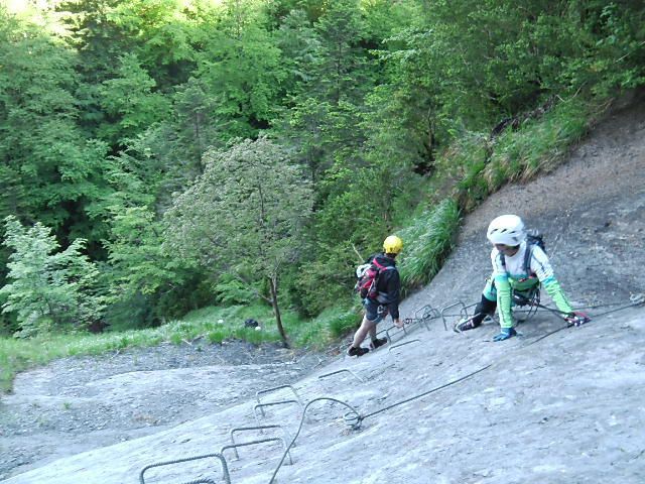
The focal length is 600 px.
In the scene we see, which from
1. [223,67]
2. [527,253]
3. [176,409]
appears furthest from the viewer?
[223,67]

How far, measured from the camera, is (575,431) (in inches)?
127

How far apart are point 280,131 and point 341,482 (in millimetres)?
24127

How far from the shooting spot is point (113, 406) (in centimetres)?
1082

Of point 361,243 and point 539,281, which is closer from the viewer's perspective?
point 539,281

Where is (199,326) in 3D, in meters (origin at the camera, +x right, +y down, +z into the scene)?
(-3.91, 2.67, 18.98)

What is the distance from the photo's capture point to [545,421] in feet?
11.5

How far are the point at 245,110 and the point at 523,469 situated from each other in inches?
1312

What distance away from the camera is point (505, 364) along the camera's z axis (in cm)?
473

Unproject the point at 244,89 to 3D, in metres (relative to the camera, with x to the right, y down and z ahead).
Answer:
(-4.58, -8.95, 35.09)

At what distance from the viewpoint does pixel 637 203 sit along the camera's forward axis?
27.4ft

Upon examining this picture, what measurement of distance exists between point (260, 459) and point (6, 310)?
20629 millimetres

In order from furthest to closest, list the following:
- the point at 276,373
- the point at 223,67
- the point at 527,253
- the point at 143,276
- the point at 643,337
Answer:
the point at 223,67 > the point at 143,276 > the point at 276,373 > the point at 527,253 > the point at 643,337

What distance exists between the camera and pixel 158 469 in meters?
5.54

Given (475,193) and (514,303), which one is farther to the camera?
(475,193)

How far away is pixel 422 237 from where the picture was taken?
40.3 ft

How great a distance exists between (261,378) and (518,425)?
30.8ft

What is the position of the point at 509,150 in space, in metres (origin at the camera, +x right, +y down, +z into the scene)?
(3.57, -1.74, 11.45)

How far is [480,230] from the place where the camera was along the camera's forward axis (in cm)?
1103

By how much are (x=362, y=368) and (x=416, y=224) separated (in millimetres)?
6818

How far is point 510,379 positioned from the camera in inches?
170

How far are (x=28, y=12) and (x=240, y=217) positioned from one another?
24262 millimetres

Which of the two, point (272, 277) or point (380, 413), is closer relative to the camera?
point (380, 413)
